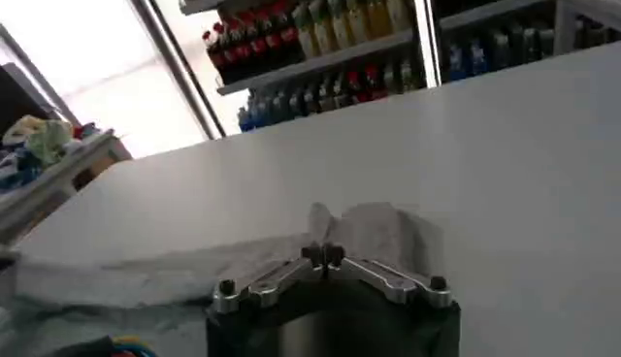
[INFO] the point at (515,209) depth from viewpoint (centimeters): 30
[INFO] 3D dist the point at (291,206) to the point at (108,84) (centimeters): 266
[INFO] d(the point at (110,114), the point at (515,209)) (centimeters): 303
